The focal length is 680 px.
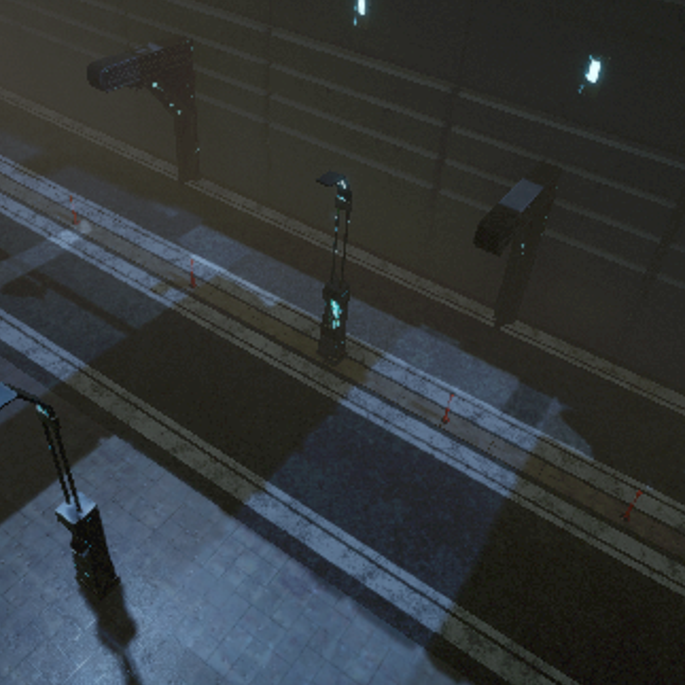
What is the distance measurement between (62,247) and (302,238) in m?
7.26

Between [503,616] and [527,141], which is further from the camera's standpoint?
[527,141]

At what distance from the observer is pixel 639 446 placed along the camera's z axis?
53.9 ft

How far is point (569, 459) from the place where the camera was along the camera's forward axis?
52.5ft

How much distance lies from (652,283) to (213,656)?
1276cm

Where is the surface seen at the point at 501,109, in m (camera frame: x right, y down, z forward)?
(3.90, -5.75, 16.14)

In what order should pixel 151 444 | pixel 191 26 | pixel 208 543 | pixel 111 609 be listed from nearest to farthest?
pixel 111 609, pixel 208 543, pixel 151 444, pixel 191 26

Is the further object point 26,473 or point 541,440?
point 541,440

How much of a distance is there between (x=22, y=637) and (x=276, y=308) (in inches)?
388

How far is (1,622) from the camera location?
40.8 ft

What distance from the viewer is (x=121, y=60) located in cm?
1876

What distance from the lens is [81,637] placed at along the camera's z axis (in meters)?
12.4

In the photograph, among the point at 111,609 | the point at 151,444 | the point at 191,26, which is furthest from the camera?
the point at 191,26

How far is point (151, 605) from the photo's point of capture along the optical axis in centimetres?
1284

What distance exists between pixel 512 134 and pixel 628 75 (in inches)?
117

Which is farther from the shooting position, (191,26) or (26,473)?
(191,26)

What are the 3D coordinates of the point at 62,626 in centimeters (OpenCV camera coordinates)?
(-493, 495, 1246)

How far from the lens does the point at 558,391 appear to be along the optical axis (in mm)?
17564

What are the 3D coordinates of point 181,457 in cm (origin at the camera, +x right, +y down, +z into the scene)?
(-354, 246, 1523)

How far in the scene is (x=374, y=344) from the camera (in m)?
18.3

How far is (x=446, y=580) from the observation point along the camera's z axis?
13.6 metres

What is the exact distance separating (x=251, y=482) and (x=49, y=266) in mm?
9633

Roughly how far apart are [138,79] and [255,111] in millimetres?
3522
